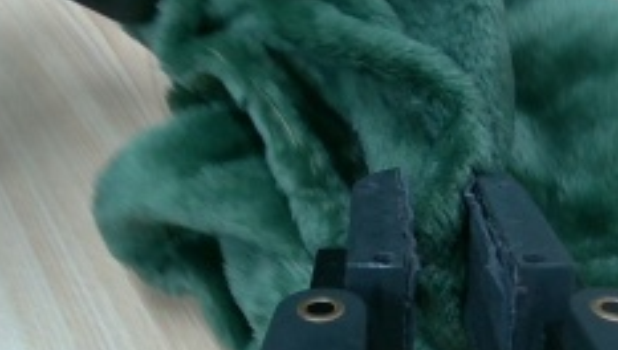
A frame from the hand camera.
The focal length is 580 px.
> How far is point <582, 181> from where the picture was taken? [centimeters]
About 10.3 centimeters from the camera.
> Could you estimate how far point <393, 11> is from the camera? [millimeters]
It's about 106 millimeters away.
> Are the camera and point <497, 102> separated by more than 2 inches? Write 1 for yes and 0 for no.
1
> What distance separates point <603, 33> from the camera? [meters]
Close to 0.100 meters.
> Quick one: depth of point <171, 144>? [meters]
About 0.132 meters from the camera.
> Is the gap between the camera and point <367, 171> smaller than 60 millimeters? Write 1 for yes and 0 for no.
0
